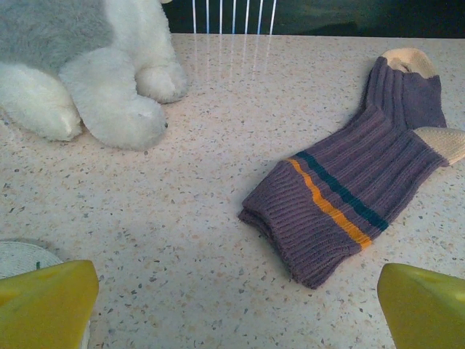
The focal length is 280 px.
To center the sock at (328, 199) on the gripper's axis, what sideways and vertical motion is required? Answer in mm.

Shift 66 mm right and 35 mm down.

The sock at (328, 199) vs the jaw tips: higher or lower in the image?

In the image, the sock at (328, 199) appears higher than the jaw tips.

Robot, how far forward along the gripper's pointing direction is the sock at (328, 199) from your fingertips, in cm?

Looks like 10.6 cm.

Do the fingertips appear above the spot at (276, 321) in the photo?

Yes.

